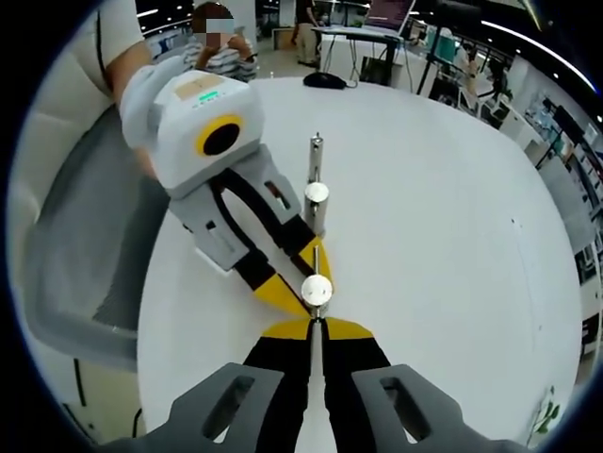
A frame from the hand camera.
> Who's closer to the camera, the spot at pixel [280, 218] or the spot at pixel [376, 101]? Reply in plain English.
The spot at pixel [280, 218].
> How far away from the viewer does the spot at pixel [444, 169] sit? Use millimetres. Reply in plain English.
It's roughly 279 mm from the lens.
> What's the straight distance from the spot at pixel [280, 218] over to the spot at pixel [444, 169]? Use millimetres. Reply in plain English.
It comes to 304 mm.
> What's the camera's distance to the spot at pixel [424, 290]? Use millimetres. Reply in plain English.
It's 180 mm away.
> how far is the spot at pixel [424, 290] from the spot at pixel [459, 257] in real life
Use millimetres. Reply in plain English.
Close to 75 mm.
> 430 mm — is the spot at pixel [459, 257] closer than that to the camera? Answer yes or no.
Yes.
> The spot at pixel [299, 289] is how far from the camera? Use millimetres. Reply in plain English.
That's 179 mm.
